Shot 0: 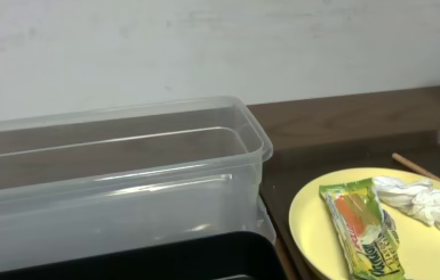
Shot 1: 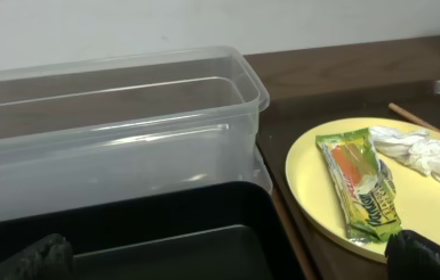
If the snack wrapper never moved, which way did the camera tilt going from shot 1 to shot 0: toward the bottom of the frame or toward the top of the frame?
Toward the top of the frame
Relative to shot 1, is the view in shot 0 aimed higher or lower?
Higher
